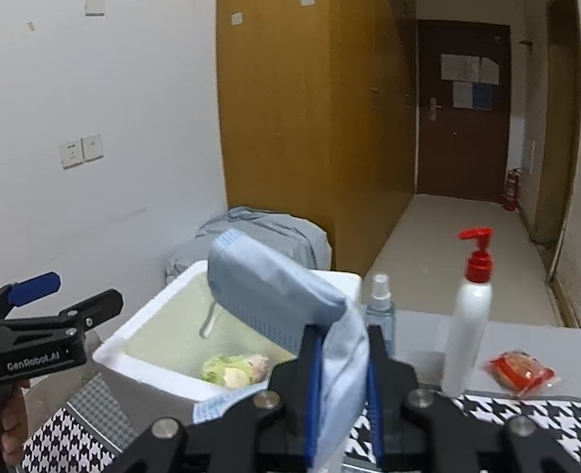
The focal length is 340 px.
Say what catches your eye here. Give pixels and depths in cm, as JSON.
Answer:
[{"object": "foam box", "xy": [150, 369], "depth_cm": 20.3}, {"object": "red packet", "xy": [519, 371], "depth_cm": 30.7}, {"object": "face mask", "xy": [270, 292], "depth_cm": 12.8}, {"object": "small spray bottle", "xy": [380, 311], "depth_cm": 36.8}, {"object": "pump bottle", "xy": [470, 319], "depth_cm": 28.4}]

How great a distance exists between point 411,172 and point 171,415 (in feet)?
11.57

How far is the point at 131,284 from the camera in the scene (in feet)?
4.00

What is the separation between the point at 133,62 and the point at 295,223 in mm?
977

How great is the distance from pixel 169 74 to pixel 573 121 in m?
2.67

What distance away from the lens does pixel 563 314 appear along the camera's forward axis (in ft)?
4.43

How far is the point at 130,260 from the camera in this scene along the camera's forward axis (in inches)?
47.69

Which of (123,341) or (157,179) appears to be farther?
(157,179)

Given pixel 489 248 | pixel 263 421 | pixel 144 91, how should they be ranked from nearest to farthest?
pixel 263 421, pixel 144 91, pixel 489 248

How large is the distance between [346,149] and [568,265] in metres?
1.43

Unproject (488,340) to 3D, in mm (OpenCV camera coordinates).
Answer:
(276, 147, 396)

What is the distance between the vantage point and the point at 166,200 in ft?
4.42

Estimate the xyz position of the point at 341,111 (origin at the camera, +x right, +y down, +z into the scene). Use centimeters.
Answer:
(21.0, -54.8, 139.1)

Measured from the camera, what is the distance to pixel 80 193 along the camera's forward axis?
98.0 cm

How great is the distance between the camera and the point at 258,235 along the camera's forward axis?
56.39 inches

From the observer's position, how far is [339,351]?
0.10 meters

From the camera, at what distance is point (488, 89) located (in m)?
2.87

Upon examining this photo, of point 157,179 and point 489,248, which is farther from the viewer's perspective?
point 489,248
